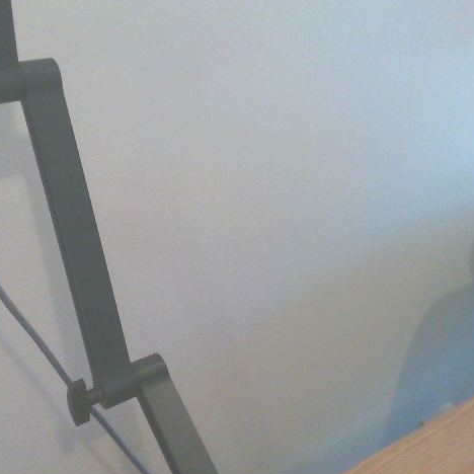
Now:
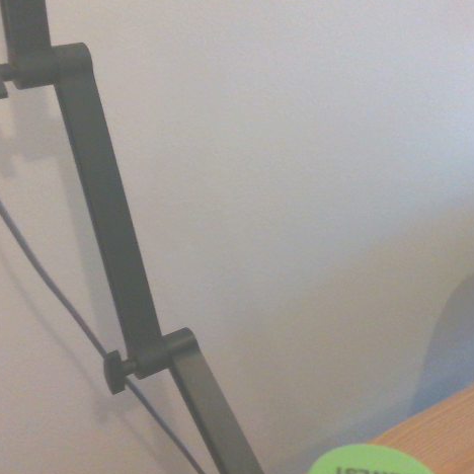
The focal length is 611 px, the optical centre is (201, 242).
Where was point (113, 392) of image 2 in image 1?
[77, 424]
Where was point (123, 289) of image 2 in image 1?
[90, 313]
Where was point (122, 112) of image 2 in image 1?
[92, 130]
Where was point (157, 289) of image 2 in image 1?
[128, 311]
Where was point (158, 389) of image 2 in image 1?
[126, 417]
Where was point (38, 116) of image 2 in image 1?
[5, 133]
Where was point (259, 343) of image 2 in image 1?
[232, 367]
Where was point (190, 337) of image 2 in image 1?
[160, 364]
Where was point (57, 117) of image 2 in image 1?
[24, 135]
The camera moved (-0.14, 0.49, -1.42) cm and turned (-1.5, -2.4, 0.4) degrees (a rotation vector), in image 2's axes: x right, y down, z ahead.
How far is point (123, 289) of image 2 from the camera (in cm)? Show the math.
Same point in image 1: (90, 313)
Lens distortion: small
Without the rotation = (90, 313) rotated by (1.5, 2.4, -0.4) degrees = (117, 297)
Parallax in y = 297 - 289 = 8 px, too small to triangulate
Depth ≈ 45.6 cm
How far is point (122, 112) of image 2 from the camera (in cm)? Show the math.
Same point in image 1: (92, 130)
Lens distortion: small
Without the rotation = (92, 130) rotated by (1.5, 2.4, -0.4) degrees = (117, 115)
Parallax in x = 117 - 122 = -5 px, too small to triangulate
Depth ≈ 54.3 cm
